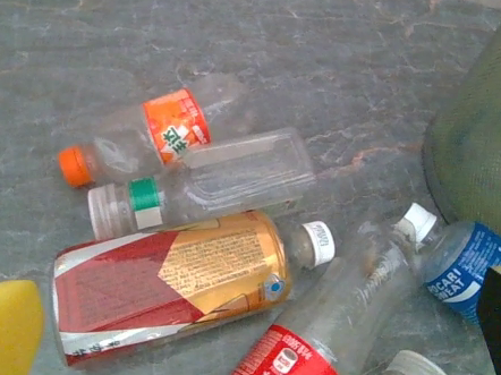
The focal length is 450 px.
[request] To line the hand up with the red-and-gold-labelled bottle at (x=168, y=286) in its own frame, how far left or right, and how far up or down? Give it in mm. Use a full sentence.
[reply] The sideways and vertical offset from the gripper's axis to the red-and-gold-labelled bottle at (x=168, y=286) is 53 mm to the left and 126 mm down.
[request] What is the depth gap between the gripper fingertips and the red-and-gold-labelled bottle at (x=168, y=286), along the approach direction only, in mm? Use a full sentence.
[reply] The along-axis distance from the fingertips to the red-and-gold-labelled bottle at (x=168, y=286) works out to 124 mm.
